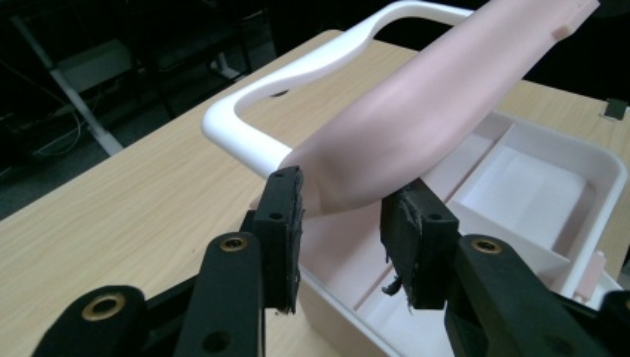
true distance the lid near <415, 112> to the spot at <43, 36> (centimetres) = 176
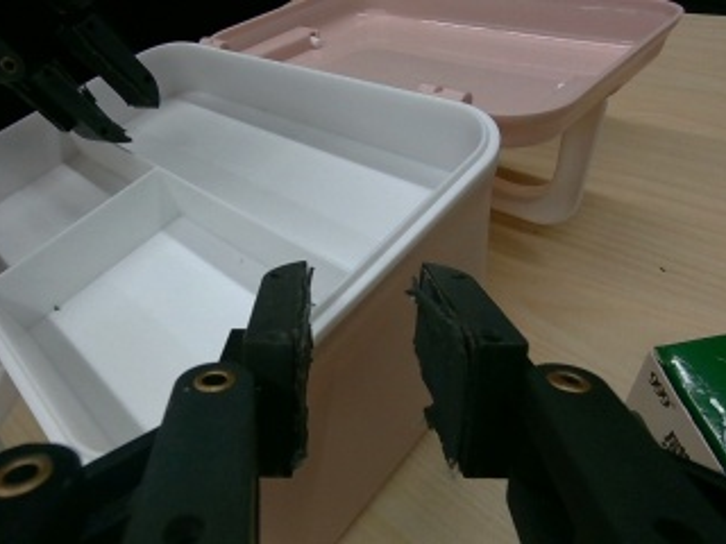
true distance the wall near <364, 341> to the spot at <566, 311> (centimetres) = 17
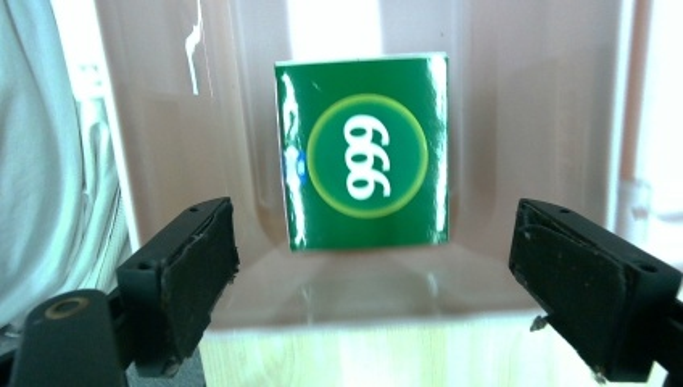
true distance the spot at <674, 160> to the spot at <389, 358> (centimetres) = 24
